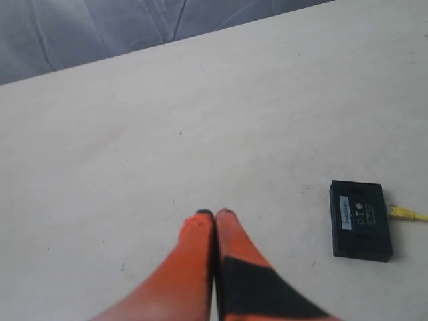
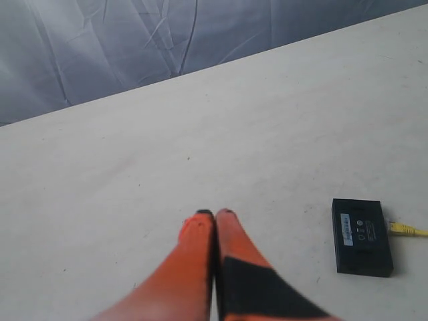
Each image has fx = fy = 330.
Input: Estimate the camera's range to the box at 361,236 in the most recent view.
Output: 36.5 cm
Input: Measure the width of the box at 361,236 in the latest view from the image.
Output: 5.7 cm
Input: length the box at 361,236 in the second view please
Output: 8.4 cm
